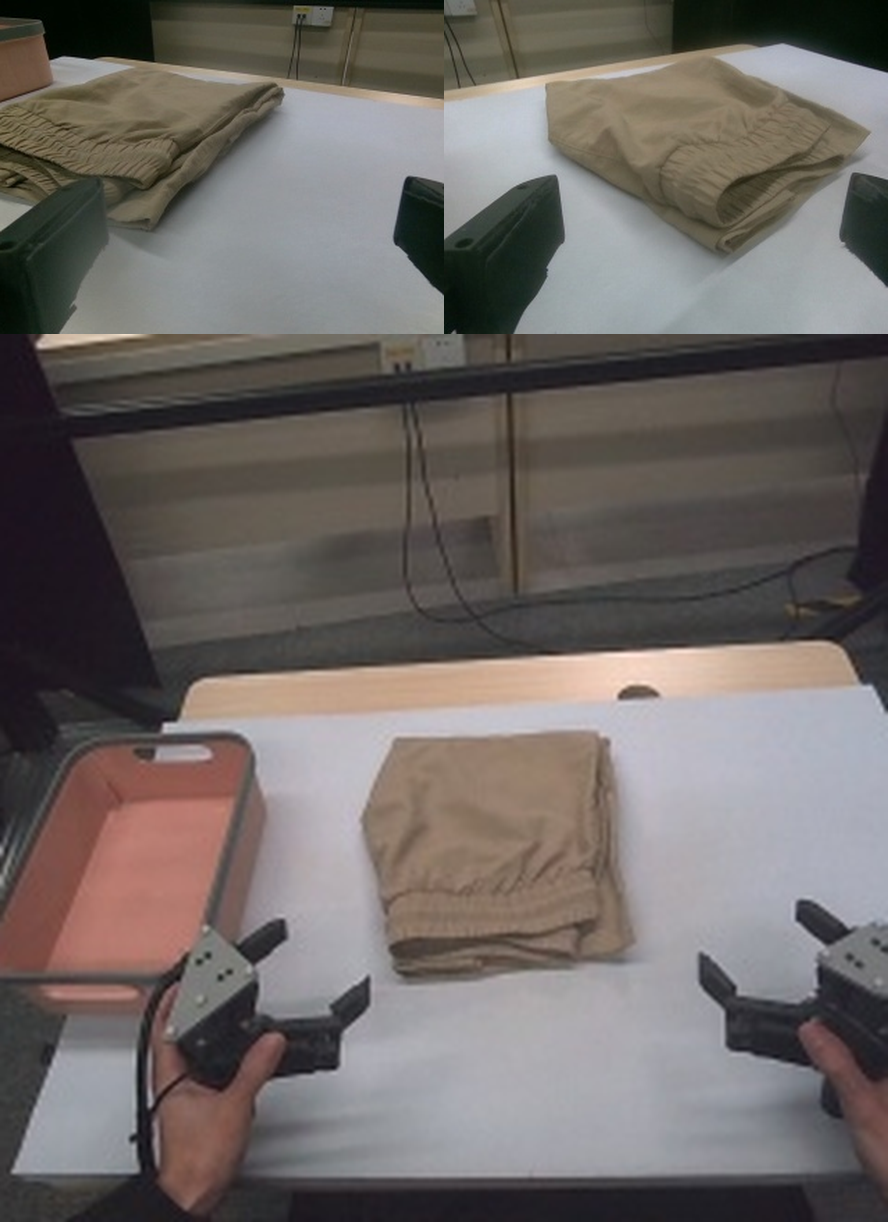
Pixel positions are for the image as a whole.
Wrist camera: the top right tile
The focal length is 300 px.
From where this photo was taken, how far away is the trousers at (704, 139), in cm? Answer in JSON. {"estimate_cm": 23}
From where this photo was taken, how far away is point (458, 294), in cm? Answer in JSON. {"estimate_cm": 6}
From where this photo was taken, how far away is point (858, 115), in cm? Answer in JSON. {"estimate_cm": 36}
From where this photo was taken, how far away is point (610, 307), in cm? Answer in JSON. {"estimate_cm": 16}
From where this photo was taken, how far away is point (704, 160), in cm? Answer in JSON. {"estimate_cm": 19}
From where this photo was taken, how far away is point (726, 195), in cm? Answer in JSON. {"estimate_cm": 19}
